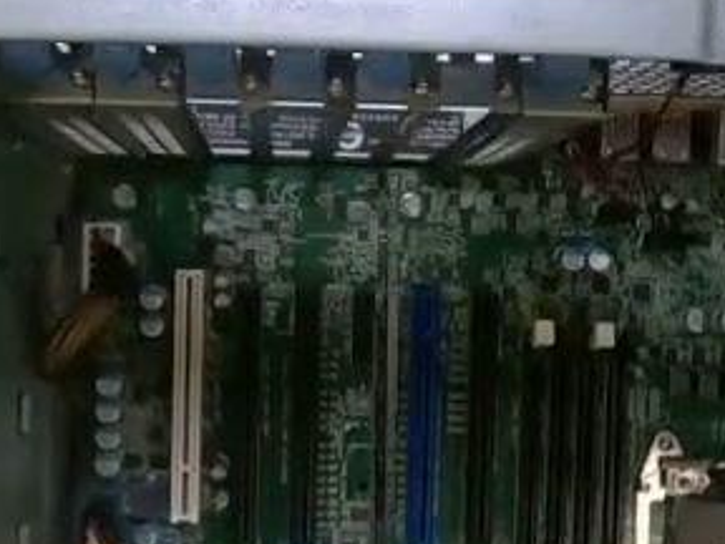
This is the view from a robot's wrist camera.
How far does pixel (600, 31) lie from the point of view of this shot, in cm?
20.2 cm or so.
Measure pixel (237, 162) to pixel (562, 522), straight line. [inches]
roughly 6.7 in
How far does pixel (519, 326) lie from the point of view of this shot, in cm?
It's 35.3 cm away.
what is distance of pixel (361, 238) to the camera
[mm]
It's 349 mm away.
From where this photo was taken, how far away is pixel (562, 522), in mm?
Its depth is about 351 mm.
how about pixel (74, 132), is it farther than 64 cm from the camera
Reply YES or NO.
NO
